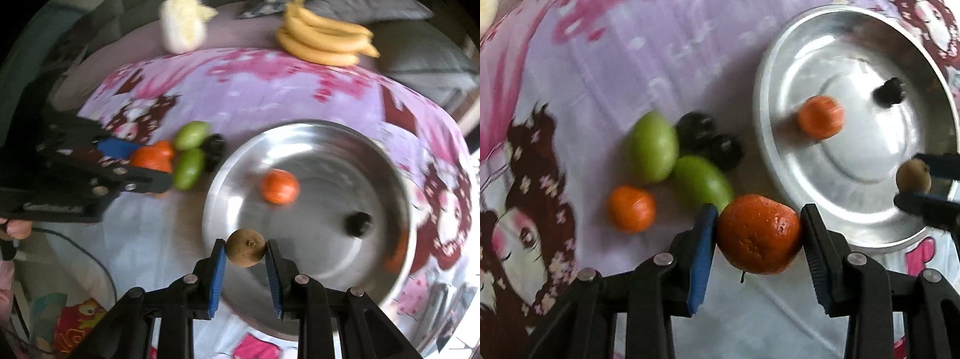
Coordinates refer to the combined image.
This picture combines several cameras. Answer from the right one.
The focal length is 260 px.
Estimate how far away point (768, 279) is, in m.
0.187
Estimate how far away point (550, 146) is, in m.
0.171
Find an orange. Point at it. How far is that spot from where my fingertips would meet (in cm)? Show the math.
Where the fingertips would meet: at (756, 211), depth ≈ 13.1 cm
Orange: at (758, 233), depth ≈ 9.6 cm
Forward = object depth - fingertip depth = 9.6 - 13.1 = -3.5 cm
Right of the fingertips ≈ 0.1 cm
Down from the fingertips ≈ 0.0 cm
Straight-line distance = √(forward² + right² + down²) = √((-3.5)² + 0.1² + 0.0²) = 3.5 cm
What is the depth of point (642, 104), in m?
0.194
